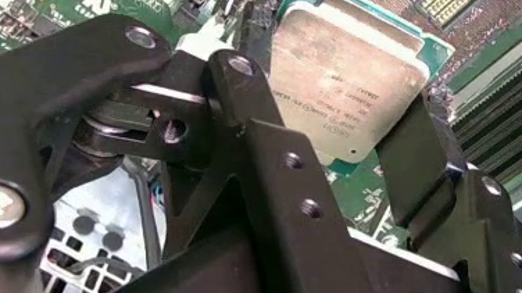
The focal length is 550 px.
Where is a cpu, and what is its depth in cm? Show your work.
Pixel: (349, 68)
Edge pixels: (272, 41), (403, 112)
Apparent size = √((403 - 272)² + (112 - 41)²) = 149 px
Physical size ≈ 4.0 cm
Distance from the camera = focal length · physical size / apparent size = 550 · 4.0 / 149 = 14.8 cm
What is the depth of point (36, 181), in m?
0.069
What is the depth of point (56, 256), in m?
0.261
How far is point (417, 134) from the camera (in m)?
0.141
